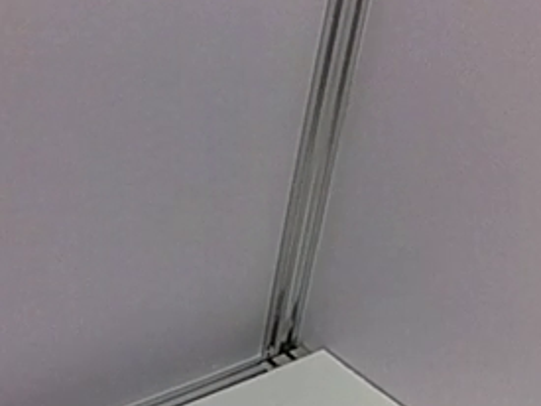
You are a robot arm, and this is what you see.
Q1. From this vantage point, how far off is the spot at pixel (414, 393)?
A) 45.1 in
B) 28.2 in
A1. B

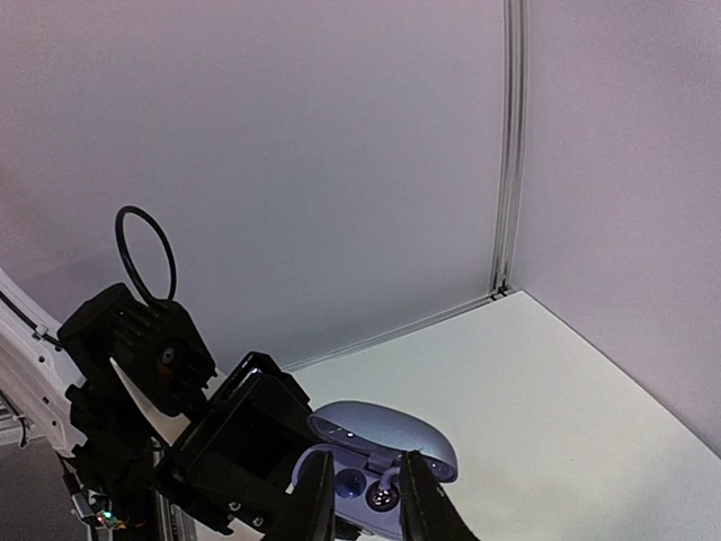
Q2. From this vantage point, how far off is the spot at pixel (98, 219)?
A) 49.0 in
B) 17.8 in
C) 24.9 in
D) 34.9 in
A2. B

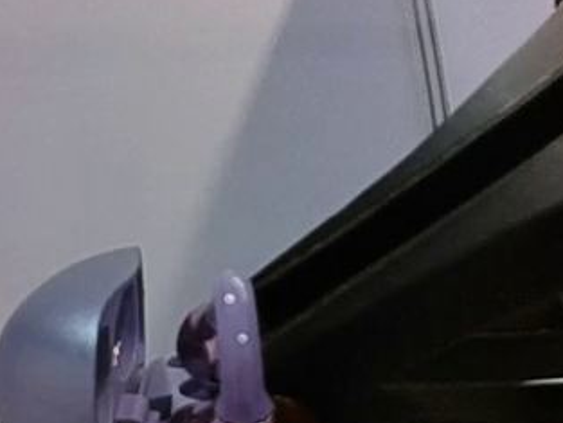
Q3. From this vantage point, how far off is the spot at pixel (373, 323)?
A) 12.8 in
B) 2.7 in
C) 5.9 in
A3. B

